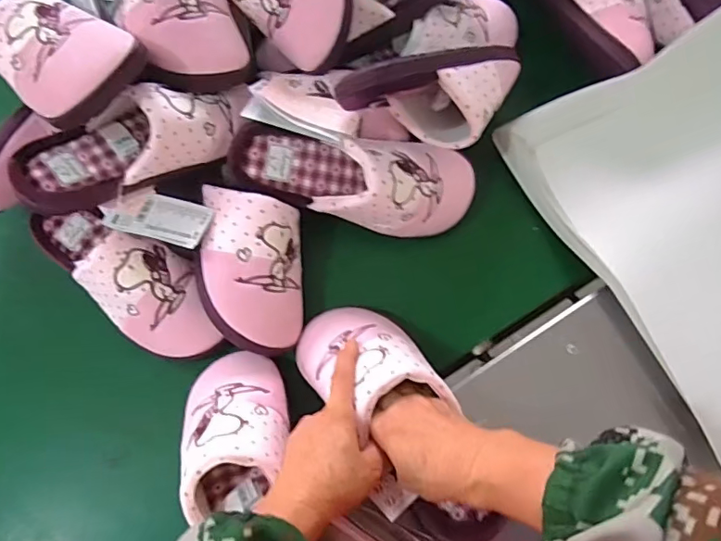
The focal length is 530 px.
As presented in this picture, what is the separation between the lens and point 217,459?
40.3cm

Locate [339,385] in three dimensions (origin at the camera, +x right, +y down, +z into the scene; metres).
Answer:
(-0.017, 0.094, 0.429)

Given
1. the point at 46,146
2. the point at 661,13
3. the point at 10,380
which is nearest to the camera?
the point at 46,146

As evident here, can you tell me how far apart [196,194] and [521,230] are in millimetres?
340

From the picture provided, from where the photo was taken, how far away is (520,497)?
329mm

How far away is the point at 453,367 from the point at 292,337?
0.540 ft

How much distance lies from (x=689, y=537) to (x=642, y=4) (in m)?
0.53

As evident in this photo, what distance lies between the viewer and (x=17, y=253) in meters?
0.58

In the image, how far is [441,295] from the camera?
0.58 m

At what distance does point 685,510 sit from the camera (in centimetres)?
27.0

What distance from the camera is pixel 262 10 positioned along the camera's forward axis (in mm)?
502

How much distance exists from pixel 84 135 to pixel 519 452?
0.45 meters

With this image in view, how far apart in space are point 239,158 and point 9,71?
197 mm

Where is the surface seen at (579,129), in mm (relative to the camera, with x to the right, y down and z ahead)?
(228, -147, 548)

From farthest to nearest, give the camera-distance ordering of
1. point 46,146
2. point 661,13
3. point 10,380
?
point 661,13 > point 10,380 > point 46,146

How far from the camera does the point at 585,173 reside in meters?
0.56

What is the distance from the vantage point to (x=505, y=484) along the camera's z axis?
335 mm

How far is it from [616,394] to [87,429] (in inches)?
20.21

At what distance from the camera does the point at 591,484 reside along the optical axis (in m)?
0.30

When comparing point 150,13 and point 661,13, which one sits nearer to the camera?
point 150,13

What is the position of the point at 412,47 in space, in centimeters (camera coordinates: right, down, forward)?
(5.8, -24.5, 58.0)

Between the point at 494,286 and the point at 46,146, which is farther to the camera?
the point at 494,286

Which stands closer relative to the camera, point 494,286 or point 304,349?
point 304,349
